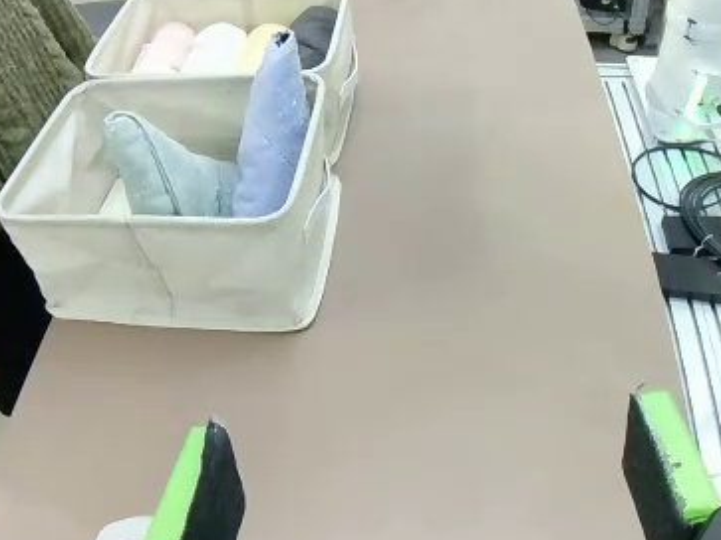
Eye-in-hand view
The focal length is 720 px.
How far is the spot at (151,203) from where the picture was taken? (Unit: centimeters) Around 62.8 cm
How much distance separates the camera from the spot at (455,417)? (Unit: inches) Around 23.0 in
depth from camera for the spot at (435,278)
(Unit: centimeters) Around 68.6 cm
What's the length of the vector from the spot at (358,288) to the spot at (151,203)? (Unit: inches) Around 8.2 in
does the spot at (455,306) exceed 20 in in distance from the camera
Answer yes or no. Yes
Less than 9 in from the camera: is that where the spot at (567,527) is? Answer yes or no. No
